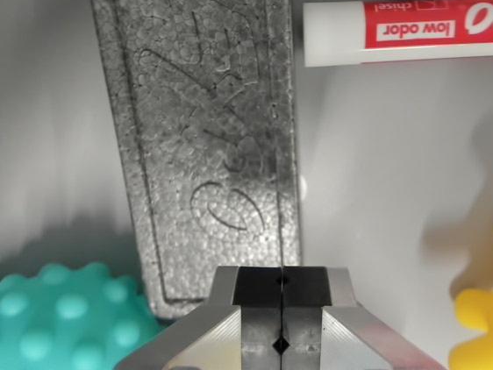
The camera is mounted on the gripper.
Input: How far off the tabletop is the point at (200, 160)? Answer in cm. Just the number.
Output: 2.5
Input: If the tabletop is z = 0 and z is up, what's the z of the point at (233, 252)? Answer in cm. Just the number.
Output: 2.4
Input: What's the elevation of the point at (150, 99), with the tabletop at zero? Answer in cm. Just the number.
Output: 2.6
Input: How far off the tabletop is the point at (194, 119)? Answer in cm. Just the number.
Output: 2.6
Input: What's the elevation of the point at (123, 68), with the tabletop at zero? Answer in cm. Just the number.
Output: 2.7
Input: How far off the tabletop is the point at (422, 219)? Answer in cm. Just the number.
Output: 0.0
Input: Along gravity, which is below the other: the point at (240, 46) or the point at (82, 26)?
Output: point at (82, 26)
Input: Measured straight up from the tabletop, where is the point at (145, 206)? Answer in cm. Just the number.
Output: 2.8
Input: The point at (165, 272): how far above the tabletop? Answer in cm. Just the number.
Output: 2.6
